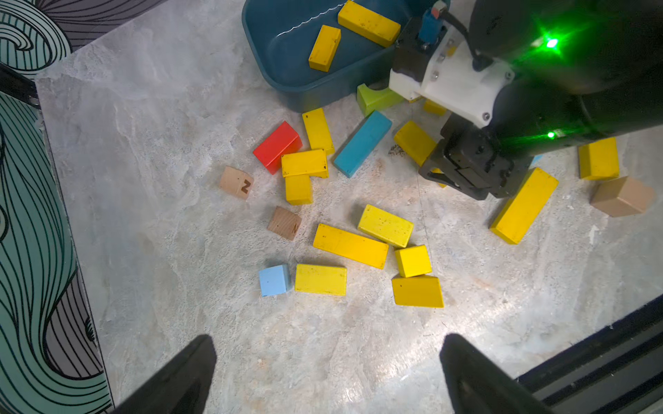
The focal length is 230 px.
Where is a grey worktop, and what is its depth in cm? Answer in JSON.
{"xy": [161, 215], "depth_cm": 32.6}
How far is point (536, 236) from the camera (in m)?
0.280
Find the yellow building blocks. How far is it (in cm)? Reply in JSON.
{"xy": [325, 48], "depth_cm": 32.9}
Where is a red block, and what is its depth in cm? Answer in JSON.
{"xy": [278, 147], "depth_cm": 29.8}
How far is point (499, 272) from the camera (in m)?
0.277
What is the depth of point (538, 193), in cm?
27.4
